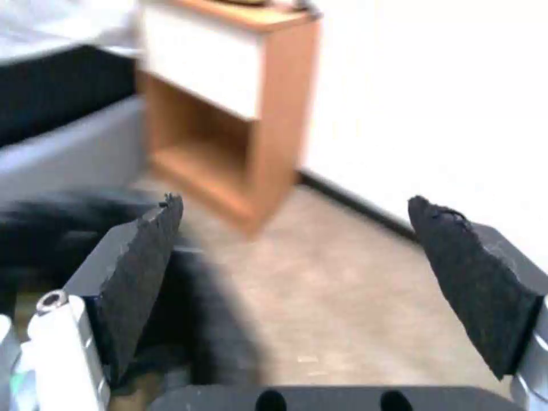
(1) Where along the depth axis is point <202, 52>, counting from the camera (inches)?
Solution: 25.6in
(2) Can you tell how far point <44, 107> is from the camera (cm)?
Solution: 63.3cm
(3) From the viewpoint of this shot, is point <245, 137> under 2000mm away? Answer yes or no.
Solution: Yes
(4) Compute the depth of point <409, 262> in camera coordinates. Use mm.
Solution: 844mm
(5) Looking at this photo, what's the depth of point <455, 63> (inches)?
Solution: 27.2in
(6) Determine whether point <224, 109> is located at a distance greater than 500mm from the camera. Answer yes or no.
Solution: Yes
